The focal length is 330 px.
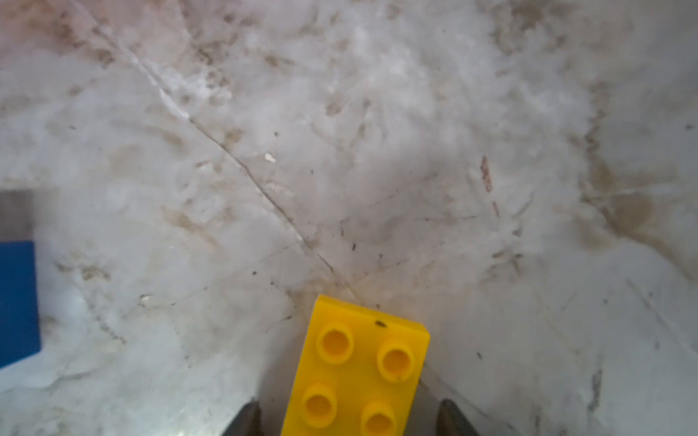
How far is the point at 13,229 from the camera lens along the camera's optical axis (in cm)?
9.6

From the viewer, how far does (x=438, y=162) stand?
0.312ft

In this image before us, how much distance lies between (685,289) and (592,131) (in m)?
0.051

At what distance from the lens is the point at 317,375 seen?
84 mm

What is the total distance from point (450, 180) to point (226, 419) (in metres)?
0.093

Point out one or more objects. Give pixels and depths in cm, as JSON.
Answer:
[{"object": "table", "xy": [394, 145], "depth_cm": 9.5}]

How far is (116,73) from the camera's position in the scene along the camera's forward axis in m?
0.096

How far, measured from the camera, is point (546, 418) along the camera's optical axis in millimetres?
94

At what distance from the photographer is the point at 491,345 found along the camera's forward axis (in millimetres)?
95

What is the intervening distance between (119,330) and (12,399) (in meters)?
0.038

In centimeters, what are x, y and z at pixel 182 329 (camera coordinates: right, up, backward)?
(-4.9, -3.1, -9.5)

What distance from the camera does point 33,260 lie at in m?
0.096

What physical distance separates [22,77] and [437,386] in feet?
0.482

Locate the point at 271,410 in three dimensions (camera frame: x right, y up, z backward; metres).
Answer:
(-0.023, -0.053, -0.095)

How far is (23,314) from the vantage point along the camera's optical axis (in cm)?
9.1
